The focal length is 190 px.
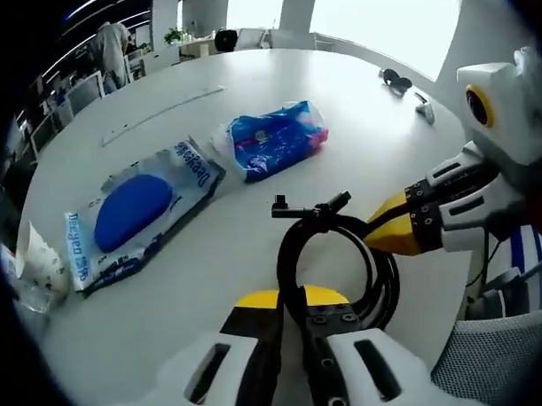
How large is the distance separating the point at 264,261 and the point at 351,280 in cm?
7.7

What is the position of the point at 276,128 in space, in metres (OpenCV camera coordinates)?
(0.006, -0.096, 0.227)

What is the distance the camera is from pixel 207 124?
10.53 inches

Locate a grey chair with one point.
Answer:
(498, 354)

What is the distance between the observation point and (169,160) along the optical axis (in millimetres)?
199

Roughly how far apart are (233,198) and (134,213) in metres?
0.11

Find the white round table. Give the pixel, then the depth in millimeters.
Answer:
(250, 88), 369 millimeters

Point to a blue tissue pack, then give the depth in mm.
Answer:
(277, 139), 222 mm

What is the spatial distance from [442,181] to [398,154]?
201mm

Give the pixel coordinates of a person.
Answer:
(113,48)

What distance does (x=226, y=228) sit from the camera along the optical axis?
16.6cm

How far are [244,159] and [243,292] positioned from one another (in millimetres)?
134

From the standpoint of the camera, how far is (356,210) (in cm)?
18.5

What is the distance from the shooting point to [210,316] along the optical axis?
120 millimetres

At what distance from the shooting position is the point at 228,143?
0.19 meters

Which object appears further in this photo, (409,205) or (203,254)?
(203,254)

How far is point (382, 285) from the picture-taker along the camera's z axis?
0.12 metres

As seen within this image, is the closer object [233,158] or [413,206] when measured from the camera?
[413,206]

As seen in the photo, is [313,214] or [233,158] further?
[233,158]

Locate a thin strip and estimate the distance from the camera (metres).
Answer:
[163,112], 0.302 metres

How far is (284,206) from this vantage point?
140mm

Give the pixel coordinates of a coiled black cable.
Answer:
(339, 256)

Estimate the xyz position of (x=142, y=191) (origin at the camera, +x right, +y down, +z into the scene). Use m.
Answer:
(-0.142, -0.014, 0.171)
